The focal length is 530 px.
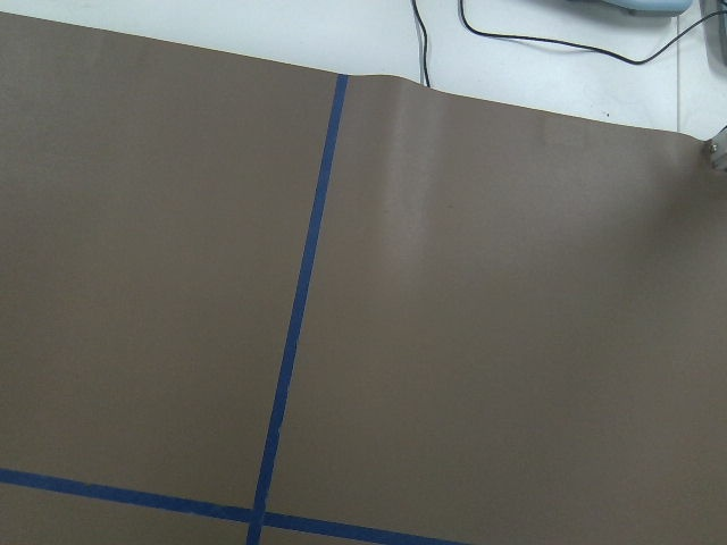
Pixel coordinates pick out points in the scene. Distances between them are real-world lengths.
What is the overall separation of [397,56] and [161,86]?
11.30 inches

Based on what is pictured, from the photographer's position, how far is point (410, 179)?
0.488m

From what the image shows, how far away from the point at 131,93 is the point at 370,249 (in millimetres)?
266

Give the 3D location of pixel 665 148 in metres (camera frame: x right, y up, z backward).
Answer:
(0.293, 0.124, -0.513)

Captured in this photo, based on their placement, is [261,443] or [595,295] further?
[595,295]

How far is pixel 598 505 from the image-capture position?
430 mm

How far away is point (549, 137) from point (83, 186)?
0.431m

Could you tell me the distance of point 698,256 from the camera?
1.608 feet

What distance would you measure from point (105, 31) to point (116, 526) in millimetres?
441

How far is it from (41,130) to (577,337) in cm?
51.3

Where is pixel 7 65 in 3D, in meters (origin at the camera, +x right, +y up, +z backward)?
(-0.331, 0.196, -0.487)

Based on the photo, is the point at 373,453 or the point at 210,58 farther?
the point at 210,58

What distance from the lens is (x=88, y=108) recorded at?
1.583ft

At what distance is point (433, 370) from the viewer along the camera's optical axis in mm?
448

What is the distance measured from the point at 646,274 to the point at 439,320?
0.653 feet

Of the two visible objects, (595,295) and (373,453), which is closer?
(373,453)

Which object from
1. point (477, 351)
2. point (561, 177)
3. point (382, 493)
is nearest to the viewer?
point (382, 493)

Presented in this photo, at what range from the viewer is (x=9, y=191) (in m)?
0.458

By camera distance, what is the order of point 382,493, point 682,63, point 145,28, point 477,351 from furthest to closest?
point 682,63 → point 145,28 → point 477,351 → point 382,493

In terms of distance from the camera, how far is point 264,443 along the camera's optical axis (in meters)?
0.423

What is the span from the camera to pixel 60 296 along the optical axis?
43.9 centimetres

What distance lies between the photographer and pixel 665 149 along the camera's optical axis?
20.19 inches

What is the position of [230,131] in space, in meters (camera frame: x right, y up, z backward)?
(-0.124, 0.133, -0.487)
